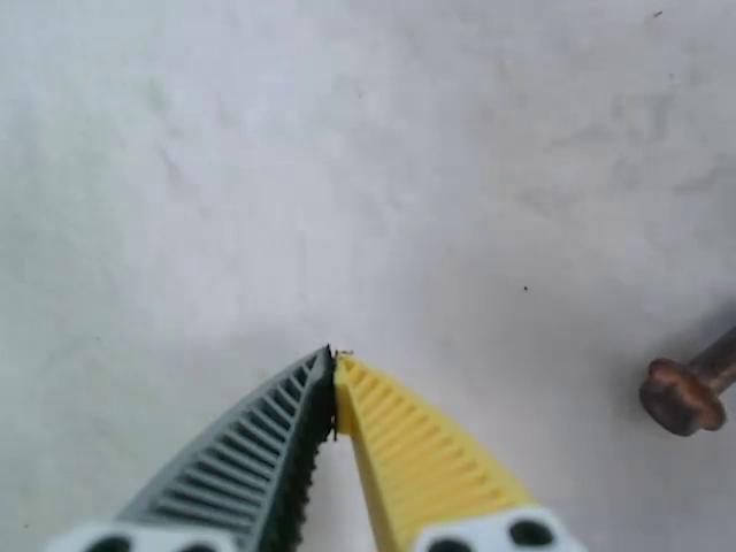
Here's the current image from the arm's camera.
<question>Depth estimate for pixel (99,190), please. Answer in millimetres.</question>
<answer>Approx. 164 mm.</answer>
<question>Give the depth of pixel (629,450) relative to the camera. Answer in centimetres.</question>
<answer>Approx. 13.6 cm.</answer>
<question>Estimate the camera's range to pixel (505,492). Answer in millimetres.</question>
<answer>Approx. 86 mm.</answer>
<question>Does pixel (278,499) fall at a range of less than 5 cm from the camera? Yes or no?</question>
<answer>No.</answer>
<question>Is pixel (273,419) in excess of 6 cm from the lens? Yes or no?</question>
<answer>Yes.</answer>
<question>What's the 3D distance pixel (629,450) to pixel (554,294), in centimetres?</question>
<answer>Approx. 4.4 cm.</answer>
